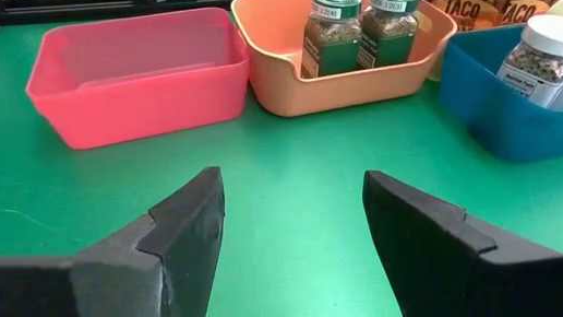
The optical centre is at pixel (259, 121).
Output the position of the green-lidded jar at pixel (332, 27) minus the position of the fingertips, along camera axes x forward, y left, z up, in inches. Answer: [7.8, -2.0, 4.0]
